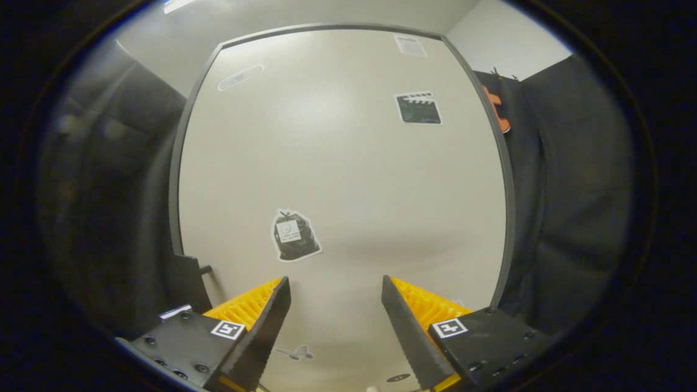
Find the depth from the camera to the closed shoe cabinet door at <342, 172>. The closed shoe cabinet door at <342, 172> sits about 18.0 centimeters away.
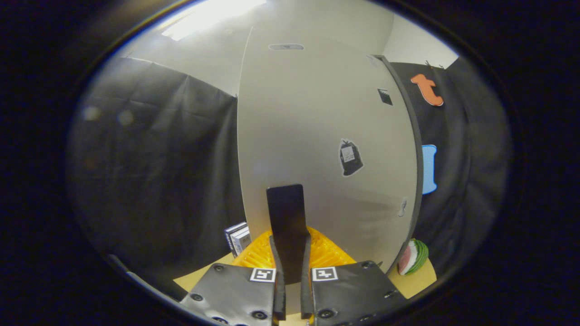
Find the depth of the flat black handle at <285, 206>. The flat black handle at <285, 206> sits about 11.8 centimeters away.
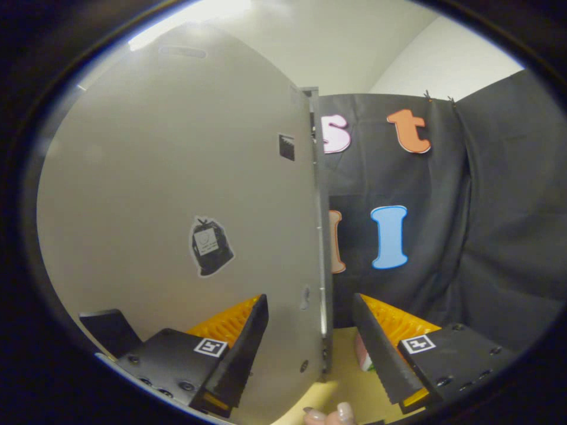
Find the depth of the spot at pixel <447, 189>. The spot at pixel <447, 189> sits about 64.2 centimeters away.
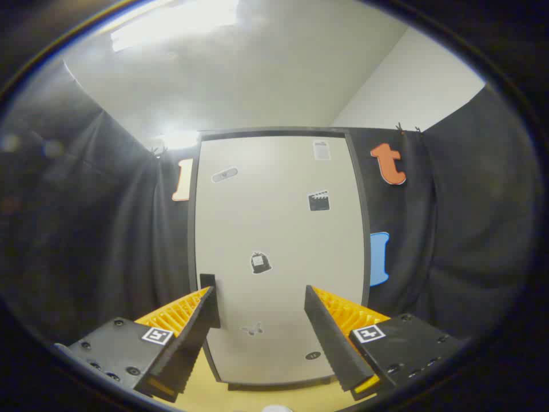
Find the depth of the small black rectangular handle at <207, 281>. The small black rectangular handle at <207, 281> sits about 32.2 centimeters away.
